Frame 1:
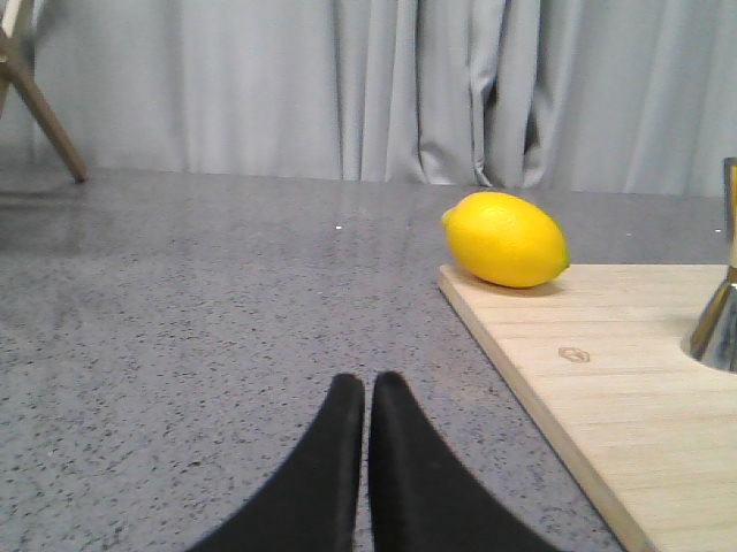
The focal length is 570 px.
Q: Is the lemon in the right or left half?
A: Right.
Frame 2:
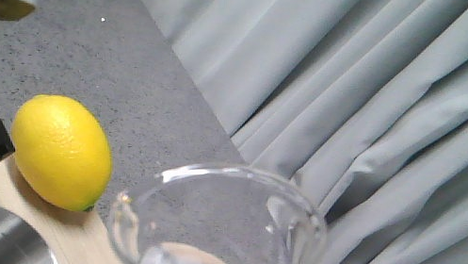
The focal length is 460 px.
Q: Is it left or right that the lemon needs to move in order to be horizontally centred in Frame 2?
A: Right.
